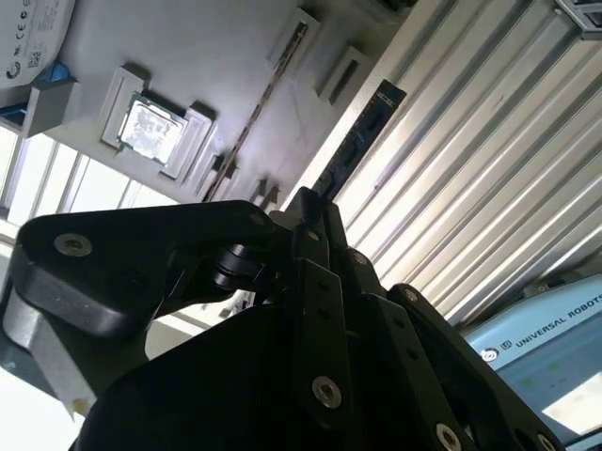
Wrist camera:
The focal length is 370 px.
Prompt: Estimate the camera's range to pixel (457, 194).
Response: 29.0 centimetres

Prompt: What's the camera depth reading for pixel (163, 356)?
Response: 6.6 centimetres

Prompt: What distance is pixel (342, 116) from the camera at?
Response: 25.6 centimetres

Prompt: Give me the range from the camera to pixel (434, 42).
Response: 23.7 centimetres

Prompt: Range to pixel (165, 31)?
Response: 22.5 centimetres

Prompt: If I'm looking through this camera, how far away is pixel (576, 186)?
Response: 28.8 centimetres

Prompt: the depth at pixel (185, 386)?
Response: 6.2 centimetres

